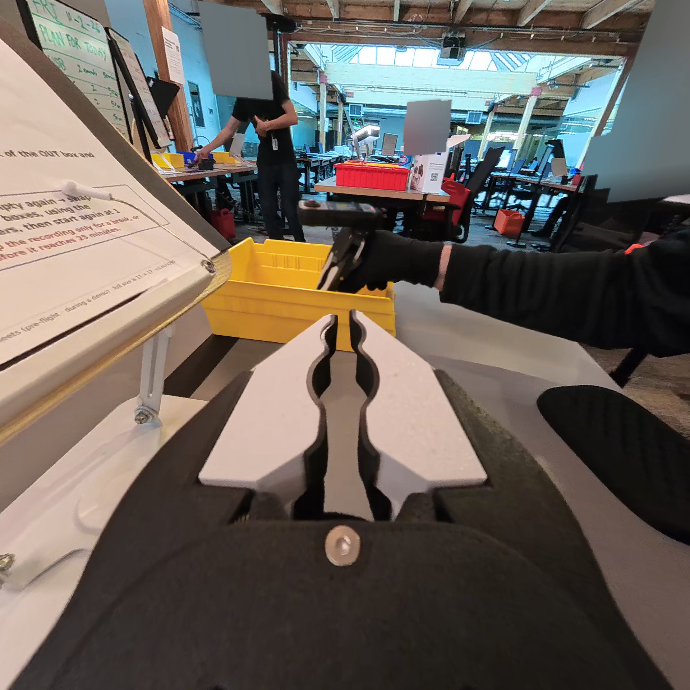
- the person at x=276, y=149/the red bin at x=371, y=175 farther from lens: The person.
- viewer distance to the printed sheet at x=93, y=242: 18.1 centimetres.
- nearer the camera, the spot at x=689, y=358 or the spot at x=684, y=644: The spot at x=684, y=644.
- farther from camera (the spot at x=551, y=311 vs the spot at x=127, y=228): The spot at x=551, y=311.
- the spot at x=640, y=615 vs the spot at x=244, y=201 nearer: The spot at x=640, y=615.
